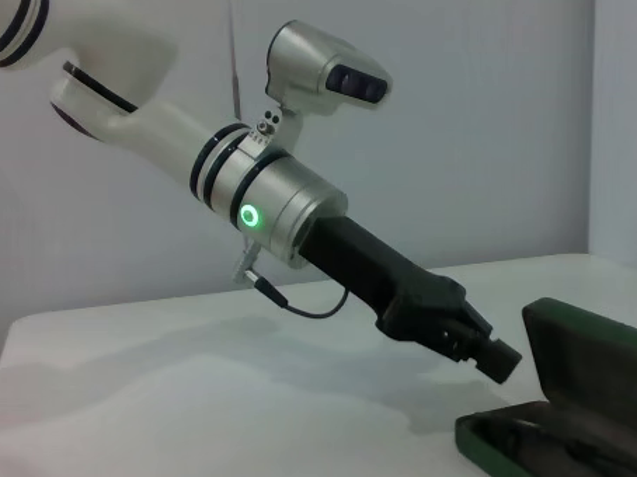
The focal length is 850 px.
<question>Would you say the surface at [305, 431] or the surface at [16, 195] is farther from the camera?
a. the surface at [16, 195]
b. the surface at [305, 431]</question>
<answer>a</answer>
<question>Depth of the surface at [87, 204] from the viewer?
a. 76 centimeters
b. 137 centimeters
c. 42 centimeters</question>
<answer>a</answer>
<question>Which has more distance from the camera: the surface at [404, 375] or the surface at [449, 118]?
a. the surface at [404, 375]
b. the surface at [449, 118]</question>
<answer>b</answer>
